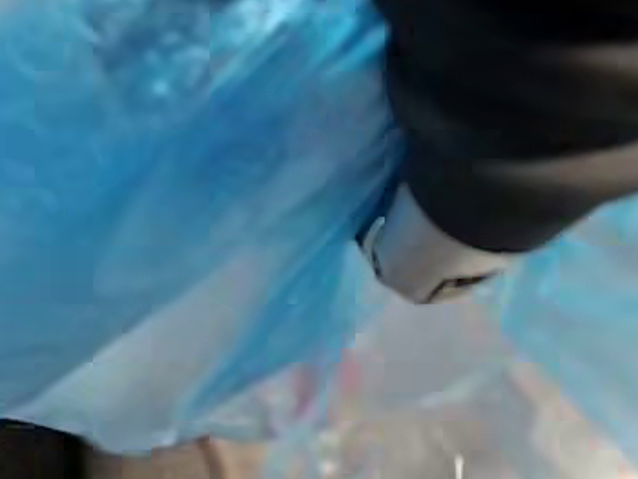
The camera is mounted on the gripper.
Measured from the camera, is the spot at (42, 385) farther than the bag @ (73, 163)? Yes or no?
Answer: Yes.
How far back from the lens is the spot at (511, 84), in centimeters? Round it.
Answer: 6cm, roughly.
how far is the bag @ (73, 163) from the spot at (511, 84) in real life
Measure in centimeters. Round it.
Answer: About 6cm, straight-line.
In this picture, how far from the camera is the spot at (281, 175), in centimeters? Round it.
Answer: Roughly 9cm.
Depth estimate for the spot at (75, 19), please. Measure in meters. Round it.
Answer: It's 0.07m away.
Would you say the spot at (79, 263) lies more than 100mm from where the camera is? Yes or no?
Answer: No.
